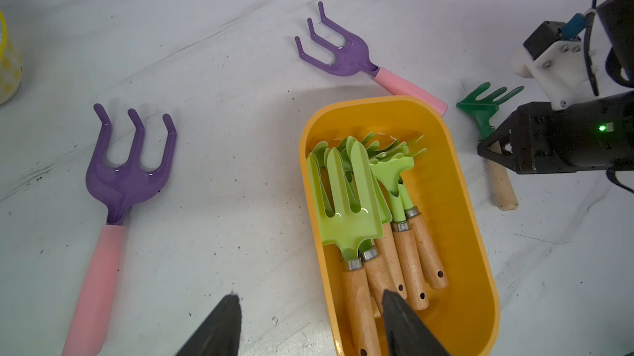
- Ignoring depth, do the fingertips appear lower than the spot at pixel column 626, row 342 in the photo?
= no
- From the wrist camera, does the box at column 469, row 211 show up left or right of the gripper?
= right
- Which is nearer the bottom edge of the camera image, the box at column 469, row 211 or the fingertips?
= the fingertips
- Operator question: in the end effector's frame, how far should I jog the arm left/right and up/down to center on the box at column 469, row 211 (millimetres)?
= right by 162, then down by 51
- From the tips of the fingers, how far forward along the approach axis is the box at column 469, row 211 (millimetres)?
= 123
